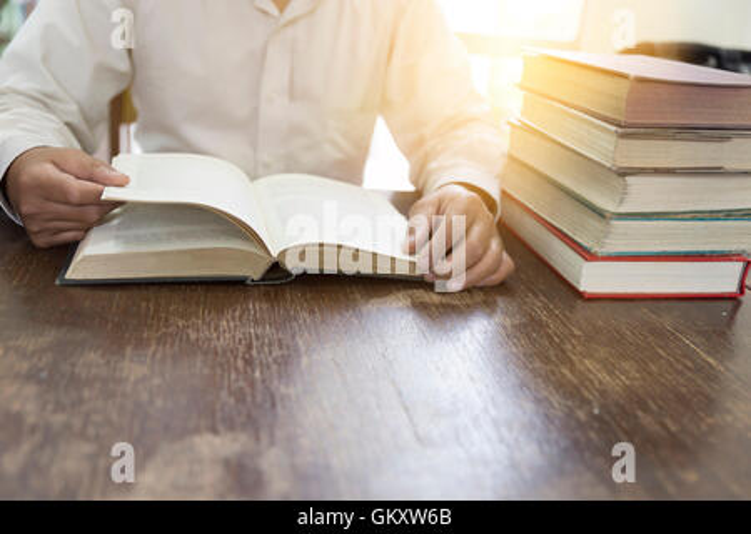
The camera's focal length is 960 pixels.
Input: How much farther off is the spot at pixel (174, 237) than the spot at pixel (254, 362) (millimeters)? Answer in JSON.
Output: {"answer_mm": 113}
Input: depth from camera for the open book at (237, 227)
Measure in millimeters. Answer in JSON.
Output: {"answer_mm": 860}
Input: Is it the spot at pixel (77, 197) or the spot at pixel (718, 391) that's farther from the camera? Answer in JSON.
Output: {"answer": "spot at pixel (77, 197)"}
